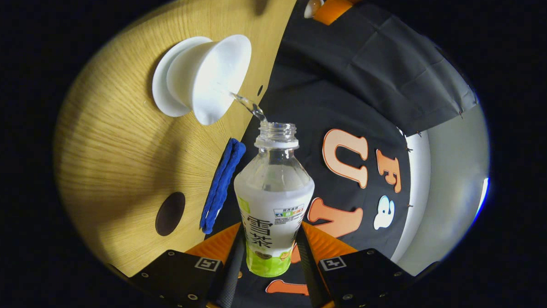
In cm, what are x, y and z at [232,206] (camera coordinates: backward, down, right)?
(-49.8, 21.9, -15.1)

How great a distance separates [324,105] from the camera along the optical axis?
0.724 m

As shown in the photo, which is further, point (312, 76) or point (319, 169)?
point (312, 76)

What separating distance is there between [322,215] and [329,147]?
34.3 centimetres

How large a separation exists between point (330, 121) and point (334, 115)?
6.1 centimetres

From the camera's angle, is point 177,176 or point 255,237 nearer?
point 255,237

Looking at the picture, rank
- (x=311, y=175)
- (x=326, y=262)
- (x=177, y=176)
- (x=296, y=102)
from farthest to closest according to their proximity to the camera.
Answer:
(x=296, y=102)
(x=311, y=175)
(x=177, y=176)
(x=326, y=262)

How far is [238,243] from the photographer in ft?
0.306

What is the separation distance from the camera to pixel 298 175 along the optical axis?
93 mm

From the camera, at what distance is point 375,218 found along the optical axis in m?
0.567

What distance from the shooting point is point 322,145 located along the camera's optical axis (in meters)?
0.636

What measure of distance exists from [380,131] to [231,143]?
95.0 cm

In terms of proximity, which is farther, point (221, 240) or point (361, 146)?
point (361, 146)

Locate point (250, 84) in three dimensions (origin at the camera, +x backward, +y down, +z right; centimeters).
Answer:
(-42.9, -25.8, -7.2)

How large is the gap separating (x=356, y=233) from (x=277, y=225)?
2.222ft

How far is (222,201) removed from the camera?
0.489m

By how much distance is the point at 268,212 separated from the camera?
84 millimetres

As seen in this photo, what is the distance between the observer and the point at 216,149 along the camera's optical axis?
36.5 cm

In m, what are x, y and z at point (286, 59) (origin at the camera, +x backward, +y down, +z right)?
(-0.637, -0.583, 0.075)

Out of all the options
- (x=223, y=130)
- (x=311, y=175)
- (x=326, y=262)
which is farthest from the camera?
(x=311, y=175)

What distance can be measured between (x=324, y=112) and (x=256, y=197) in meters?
0.737

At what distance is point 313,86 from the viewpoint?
753 millimetres

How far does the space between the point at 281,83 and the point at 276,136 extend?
74.7 centimetres
